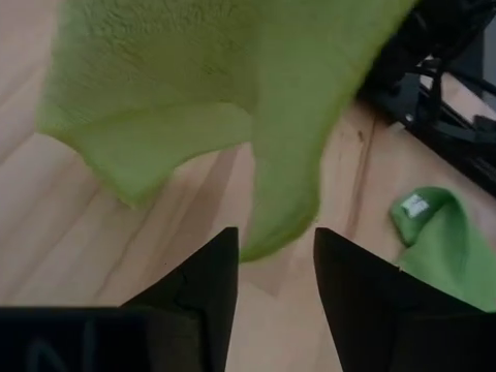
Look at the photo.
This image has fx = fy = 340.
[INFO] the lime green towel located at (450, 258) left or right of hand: Right
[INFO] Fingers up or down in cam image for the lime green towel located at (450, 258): Down
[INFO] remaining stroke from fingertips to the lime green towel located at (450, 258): 18.8cm
